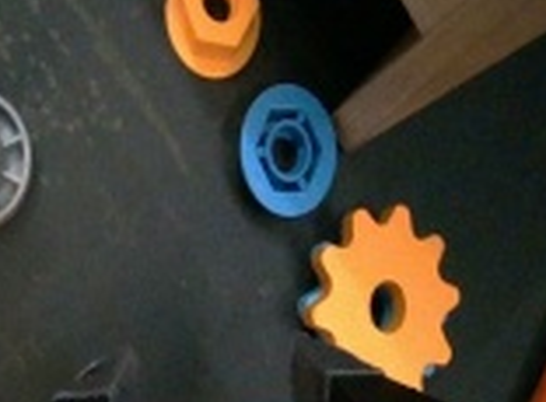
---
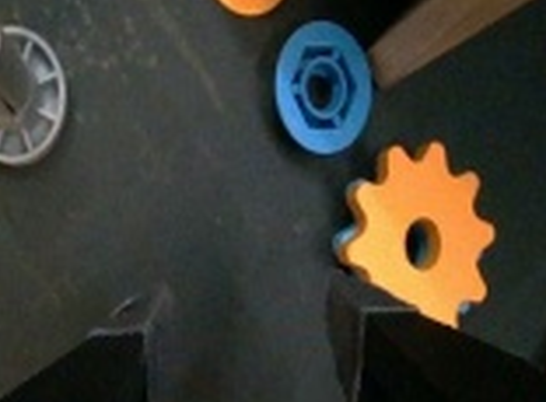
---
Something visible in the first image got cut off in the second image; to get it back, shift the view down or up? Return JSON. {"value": "up"}
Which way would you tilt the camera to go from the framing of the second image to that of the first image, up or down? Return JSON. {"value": "up"}
